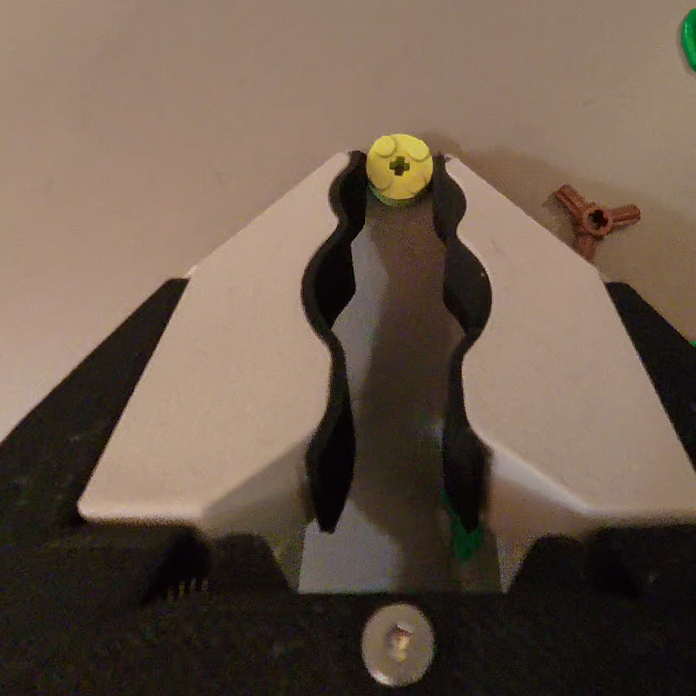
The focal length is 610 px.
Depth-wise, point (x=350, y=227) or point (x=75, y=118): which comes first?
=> Point (x=350, y=227)
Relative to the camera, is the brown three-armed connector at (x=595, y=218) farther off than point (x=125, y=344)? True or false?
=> True
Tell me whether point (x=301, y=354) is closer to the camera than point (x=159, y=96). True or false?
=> True
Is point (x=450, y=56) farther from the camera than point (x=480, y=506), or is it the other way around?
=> Point (x=450, y=56)
